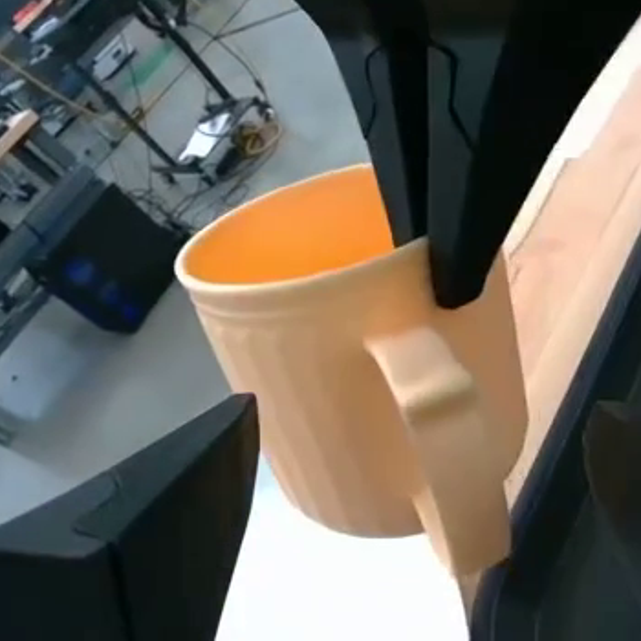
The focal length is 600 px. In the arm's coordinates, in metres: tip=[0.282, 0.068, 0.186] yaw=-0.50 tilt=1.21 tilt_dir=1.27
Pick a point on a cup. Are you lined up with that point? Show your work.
Cup: at (381, 374)
Spot straight below the gripper: (490, 506)
Error right in the image ≈ -0.012 m
Error up in the image ≈ 0.021 m
Image right, in the arm's axes = (cos(yaw), sin(yaw)) = (cos(-0.50), sin(-0.50)) = (0.878, -0.479)
Image up, in the arm's axes = (-sin(yaw), cos(yaw)) = (0.479, 0.878)
Move = error right · image right + error up · image up = -0.012 · (0.878, -0.479) + 0.021 · (0.479, 0.878) = (0.000, 0.024) m
Target = tip + move = (0.282, 0.068) + (0.000, 0.024) = (0.282, 0.092) m
Length of the move = √(0.000² + 0.024²) = 0.024 m
Lined up (within 0.02 m)? 0.024 ≥ 0.02, so no
